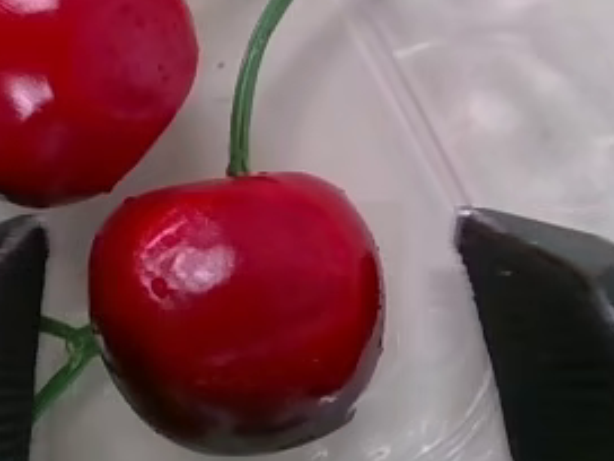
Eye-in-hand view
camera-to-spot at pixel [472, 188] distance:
11.4 centimetres
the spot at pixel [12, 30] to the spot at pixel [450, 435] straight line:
7.1 centimetres
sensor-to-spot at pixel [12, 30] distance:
8.0 centimetres
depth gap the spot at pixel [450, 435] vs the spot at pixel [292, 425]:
2.2 centimetres
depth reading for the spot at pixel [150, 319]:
8.6 centimetres
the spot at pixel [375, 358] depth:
9.7 centimetres
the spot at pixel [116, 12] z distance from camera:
8.4 centimetres
